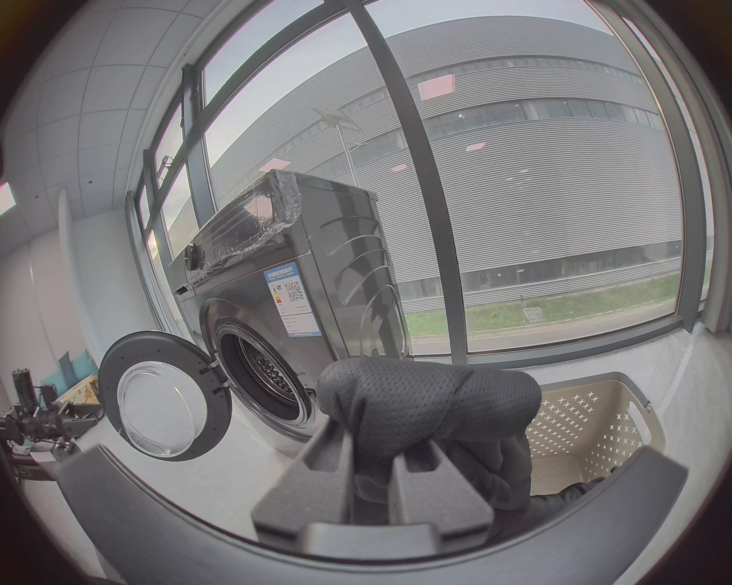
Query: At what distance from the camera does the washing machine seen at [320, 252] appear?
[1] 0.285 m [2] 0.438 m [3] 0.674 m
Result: [1] 0.285 m
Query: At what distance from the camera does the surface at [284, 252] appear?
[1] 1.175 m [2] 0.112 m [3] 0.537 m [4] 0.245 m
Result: [4] 0.245 m
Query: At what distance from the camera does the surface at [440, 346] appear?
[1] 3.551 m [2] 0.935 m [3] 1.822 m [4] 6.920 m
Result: [2] 0.935 m
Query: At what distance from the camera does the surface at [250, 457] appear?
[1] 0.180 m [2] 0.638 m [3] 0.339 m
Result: [2] 0.638 m
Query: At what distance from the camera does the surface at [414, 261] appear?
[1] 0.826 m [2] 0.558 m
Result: [1] 0.826 m
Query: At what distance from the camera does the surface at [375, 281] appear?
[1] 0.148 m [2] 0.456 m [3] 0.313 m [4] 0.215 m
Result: [2] 0.456 m
